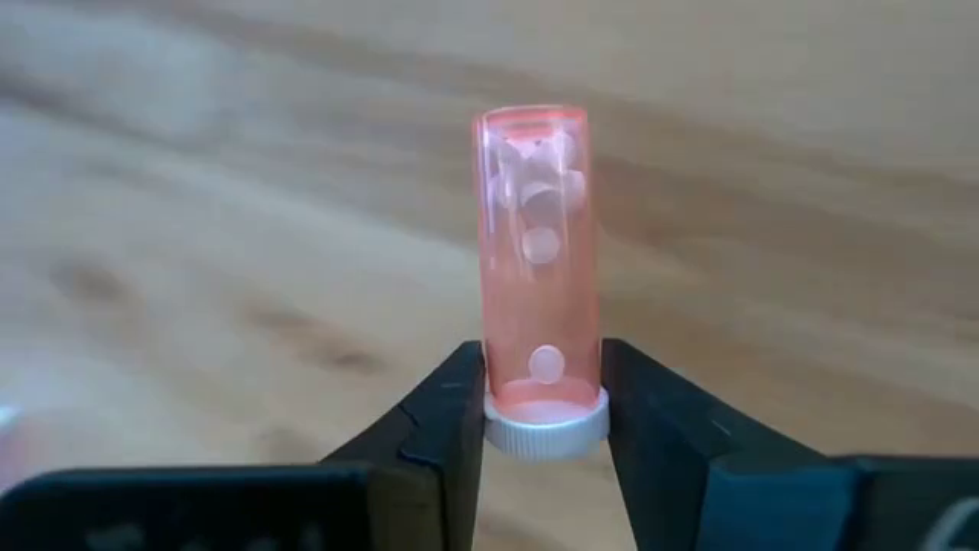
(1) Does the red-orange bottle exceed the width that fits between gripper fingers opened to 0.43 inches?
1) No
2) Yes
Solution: 2
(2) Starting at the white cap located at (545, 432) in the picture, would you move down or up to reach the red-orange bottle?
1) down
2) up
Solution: 2
